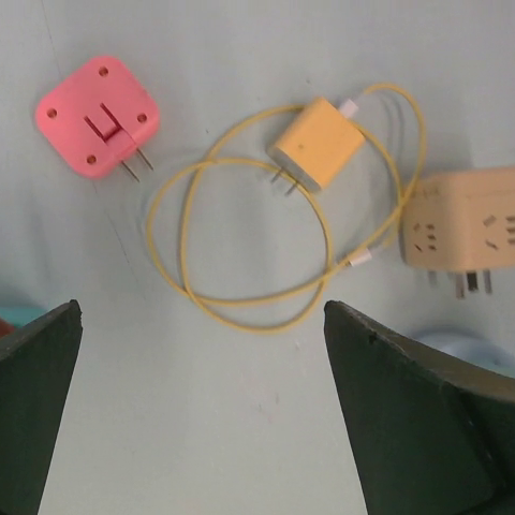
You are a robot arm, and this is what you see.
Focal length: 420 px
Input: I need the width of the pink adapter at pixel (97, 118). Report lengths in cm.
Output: About 6.5 centimetres
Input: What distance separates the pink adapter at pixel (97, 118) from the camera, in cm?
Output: About 25.3 centimetres
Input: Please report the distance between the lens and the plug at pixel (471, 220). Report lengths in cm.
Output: About 23.3 centimetres
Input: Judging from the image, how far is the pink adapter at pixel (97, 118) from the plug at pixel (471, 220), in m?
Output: About 0.225 metres
